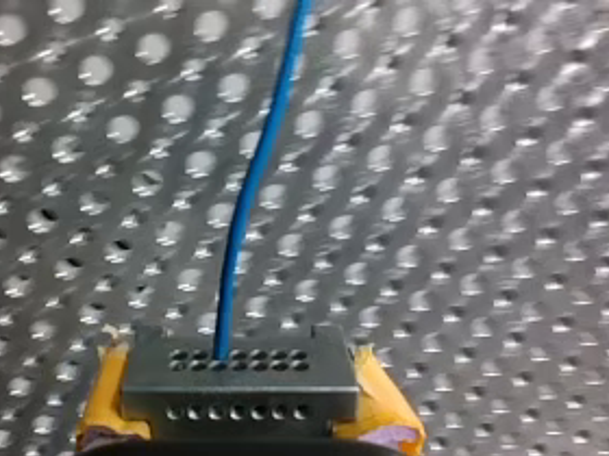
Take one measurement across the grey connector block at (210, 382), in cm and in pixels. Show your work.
Actual size ≈ 4.0 cm
Edges: (122, 382), (355, 382)
Size in the image = 355 − 122 = 233 px
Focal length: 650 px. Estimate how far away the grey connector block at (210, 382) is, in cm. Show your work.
Distance = focal length × actual size ÷ size in the image = 650 × 4.0 ÷ 233 = 11.2 cm
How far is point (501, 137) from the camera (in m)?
0.228
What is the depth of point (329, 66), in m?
0.215
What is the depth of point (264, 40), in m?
0.211
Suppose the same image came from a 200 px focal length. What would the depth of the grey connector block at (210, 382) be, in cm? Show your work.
Distance = focal length × actual size ÷ size in the image = 200 × 4.0 ÷ 233 = 3.4 cm
